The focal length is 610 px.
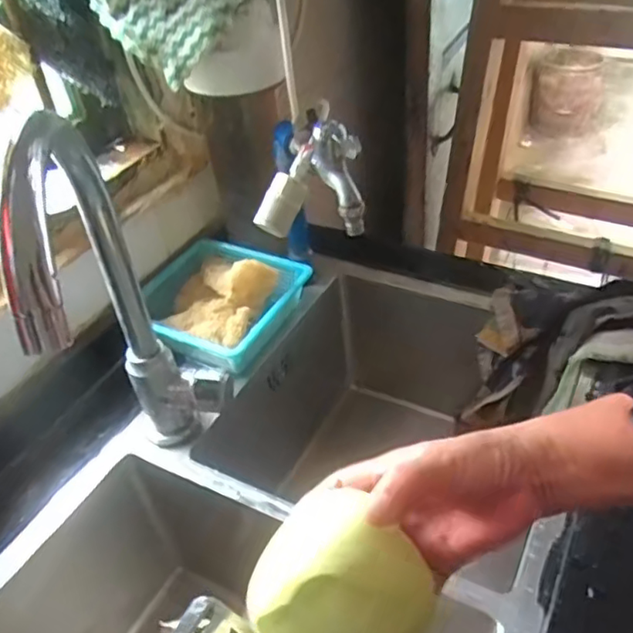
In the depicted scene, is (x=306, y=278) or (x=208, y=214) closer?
(x=306, y=278)

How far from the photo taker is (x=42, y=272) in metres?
0.288

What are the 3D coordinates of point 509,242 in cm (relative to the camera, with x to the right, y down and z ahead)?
(30.2, -11.5, 94.4)

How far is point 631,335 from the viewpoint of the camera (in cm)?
58.8

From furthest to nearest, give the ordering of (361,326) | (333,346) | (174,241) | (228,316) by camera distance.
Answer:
(333,346) > (361,326) > (174,241) > (228,316)

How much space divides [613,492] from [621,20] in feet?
2.031

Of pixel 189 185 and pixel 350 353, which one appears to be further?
pixel 350 353

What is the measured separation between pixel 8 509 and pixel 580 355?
0.558 m

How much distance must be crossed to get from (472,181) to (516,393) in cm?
40.9

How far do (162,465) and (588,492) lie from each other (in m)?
0.376

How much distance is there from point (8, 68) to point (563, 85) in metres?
2.333

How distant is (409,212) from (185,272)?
518 mm

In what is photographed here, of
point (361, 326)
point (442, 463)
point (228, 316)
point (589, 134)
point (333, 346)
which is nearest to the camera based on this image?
point (442, 463)

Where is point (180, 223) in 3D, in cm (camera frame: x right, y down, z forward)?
(-16.6, -11.3, 74.1)

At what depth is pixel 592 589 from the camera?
0.435 meters

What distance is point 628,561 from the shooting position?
0.443 metres

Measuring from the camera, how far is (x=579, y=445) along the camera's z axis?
325mm

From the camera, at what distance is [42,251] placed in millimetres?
290

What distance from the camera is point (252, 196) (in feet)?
2.269

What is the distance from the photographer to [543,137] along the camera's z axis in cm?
239.9

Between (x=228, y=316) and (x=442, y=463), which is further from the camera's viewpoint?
(x=228, y=316)

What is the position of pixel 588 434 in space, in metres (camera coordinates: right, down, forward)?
(0.148, 0.065, 0.328)

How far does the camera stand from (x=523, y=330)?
0.643m
